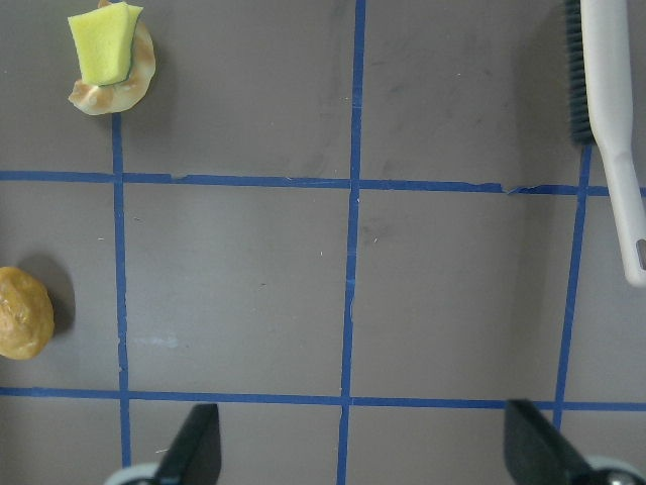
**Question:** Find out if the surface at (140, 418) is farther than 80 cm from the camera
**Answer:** nope

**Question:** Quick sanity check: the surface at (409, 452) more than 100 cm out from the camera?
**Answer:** nope

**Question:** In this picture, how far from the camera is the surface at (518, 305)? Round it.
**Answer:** roughly 50 cm

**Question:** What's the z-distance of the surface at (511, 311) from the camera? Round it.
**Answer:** roughly 50 cm

